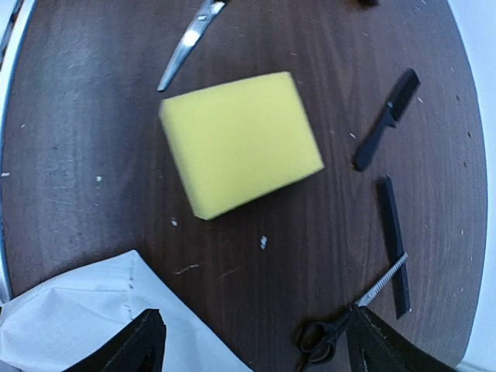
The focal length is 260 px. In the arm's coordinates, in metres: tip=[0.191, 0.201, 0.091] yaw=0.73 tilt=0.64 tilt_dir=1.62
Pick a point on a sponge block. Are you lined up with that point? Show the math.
Sponge block: at (242, 141)
Spot straight below the gripper: (204, 274)
Gap right in the image ~ 0.015 m
Gap up in the image ~ 0.082 m
Image right, in the arm's axes = (cos(yaw), sin(yaw)) = (cos(0.73), sin(0.73)) = (0.745, 0.667)
Image up, in the arm's axes = (-sin(yaw), cos(yaw)) = (-0.667, 0.745)
Move = gap right * image right + gap up * image up = 0.015 * (0.745, 0.667) + 0.082 * (-0.667, 0.745) = (-0.044, 0.071) m
New position = tip + move = (0.191, 0.201) + (-0.044, 0.071) = (0.147, 0.272) m
Distance to move = sqrt((-0.044)**2 + 0.071**2) = 0.084 m
Lined up (within 0.02 m)? 0.084 >= 0.02, so no
